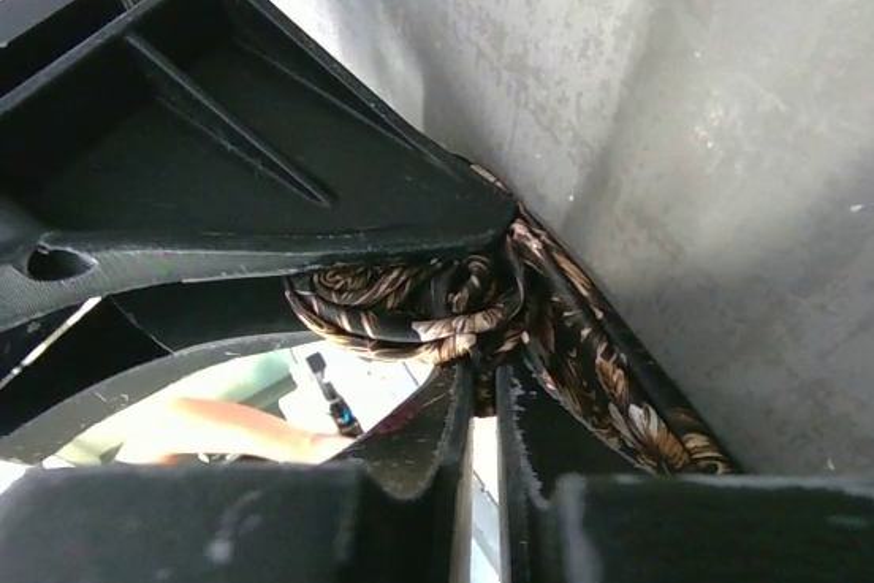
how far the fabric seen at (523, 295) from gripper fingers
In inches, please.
approx 1.2 inches

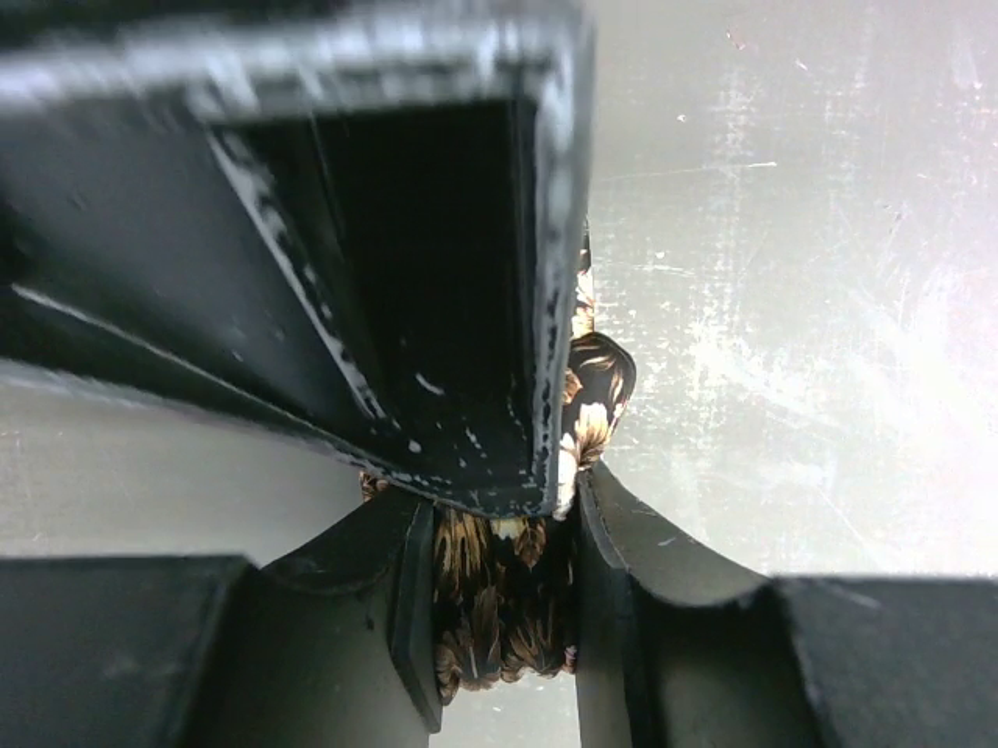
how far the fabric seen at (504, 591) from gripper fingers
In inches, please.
approx 1.8 inches

